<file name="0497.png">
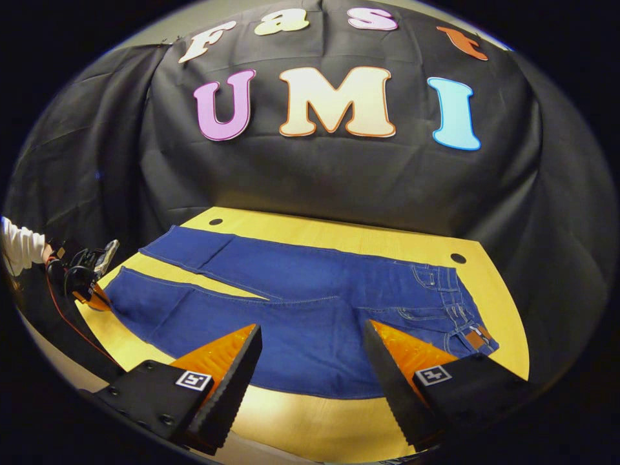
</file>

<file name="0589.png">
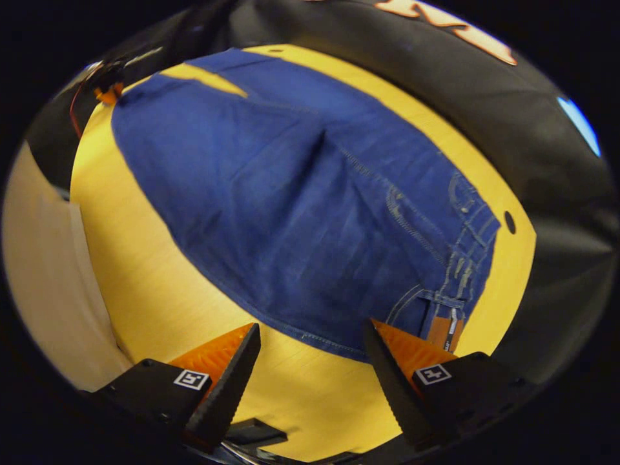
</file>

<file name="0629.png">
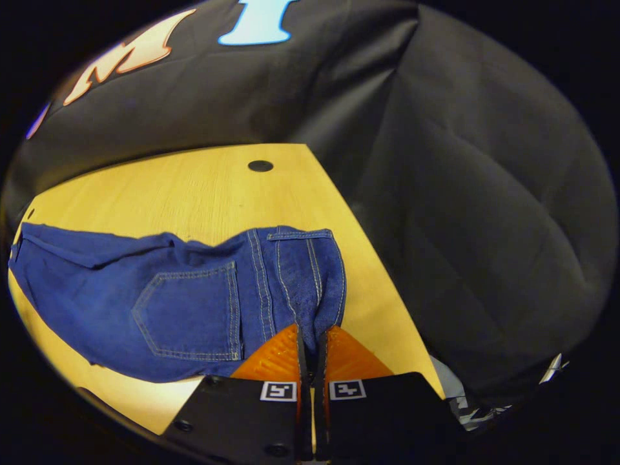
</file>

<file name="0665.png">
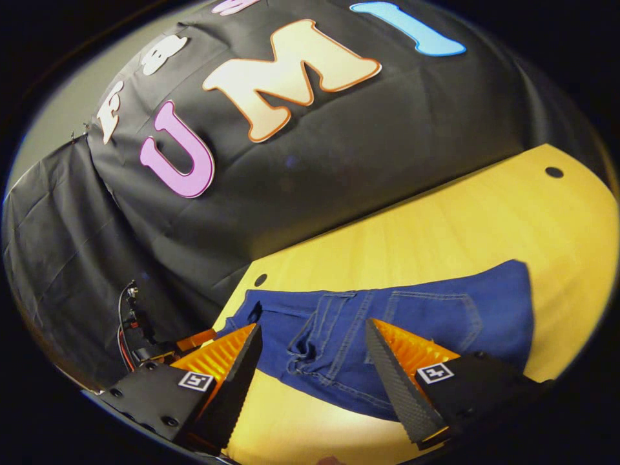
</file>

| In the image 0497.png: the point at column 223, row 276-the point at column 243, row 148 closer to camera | the point at column 223, row 276 |
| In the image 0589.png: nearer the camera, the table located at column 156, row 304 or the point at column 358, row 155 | the table located at column 156, row 304 |
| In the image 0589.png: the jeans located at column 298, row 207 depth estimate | 8.2 in |
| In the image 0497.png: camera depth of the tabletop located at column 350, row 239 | 24.8 in |
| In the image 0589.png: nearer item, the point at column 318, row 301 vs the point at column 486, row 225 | the point at column 318, row 301 |
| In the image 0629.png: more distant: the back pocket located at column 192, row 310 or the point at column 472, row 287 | the point at column 472, row 287 |
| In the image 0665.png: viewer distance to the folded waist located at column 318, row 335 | 10.8 in |
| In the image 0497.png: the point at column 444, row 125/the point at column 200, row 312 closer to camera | the point at column 200, row 312 |
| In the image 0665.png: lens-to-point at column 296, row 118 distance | 17.2 in |
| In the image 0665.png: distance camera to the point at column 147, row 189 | 25.0 in |
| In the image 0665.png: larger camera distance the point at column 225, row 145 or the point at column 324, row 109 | the point at column 225, row 145 |
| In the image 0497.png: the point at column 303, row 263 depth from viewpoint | 19.9 in |
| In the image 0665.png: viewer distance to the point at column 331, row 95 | 15.2 in |
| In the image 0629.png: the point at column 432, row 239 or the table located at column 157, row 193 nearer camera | the table located at column 157, row 193 |
